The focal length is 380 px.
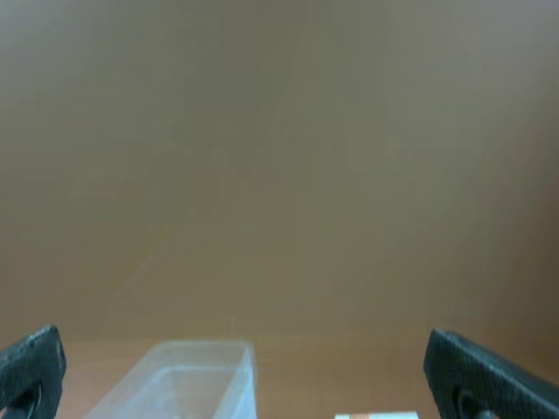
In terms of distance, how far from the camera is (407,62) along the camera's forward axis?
549mm

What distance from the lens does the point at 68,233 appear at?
2.192ft

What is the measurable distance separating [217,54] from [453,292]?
0.521 metres

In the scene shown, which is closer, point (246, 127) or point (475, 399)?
point (475, 399)

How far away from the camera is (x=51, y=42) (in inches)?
23.16

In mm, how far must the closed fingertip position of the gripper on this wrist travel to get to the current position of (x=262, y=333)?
595

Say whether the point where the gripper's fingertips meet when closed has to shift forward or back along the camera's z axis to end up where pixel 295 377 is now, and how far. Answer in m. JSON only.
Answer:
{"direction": "forward", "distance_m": 0.465}

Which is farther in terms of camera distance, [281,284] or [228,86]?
[281,284]

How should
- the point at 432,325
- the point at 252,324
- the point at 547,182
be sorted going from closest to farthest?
the point at 547,182
the point at 432,325
the point at 252,324

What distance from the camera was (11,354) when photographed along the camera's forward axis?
0.071 meters

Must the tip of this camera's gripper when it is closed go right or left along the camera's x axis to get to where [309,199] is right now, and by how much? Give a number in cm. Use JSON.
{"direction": "right", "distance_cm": 5.2}

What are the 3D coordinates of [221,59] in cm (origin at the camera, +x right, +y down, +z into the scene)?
(-9.0, -23.1, 57.7)

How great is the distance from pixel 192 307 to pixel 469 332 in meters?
0.458

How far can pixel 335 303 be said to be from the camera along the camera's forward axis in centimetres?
63.3

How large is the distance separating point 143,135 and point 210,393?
0.409m

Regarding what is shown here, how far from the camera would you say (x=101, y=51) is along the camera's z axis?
1.928 feet

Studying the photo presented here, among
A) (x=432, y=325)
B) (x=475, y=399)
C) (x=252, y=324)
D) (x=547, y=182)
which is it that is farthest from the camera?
(x=252, y=324)

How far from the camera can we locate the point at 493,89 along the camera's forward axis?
0.542m

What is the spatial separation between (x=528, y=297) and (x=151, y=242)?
60.7 centimetres

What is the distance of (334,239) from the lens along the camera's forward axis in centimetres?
61.3

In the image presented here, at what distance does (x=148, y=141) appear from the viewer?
0.617 meters

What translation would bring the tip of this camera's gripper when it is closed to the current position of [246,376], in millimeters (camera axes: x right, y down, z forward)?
(-30, 145, 310)

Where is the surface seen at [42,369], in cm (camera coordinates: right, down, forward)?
(-5.3, 3.6, 8.0)

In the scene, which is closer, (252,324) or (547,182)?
(547,182)

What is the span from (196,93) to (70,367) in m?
0.552

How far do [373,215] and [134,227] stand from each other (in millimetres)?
406

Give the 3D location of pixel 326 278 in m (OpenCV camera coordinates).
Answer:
(0.076, 0.114, 0.628)
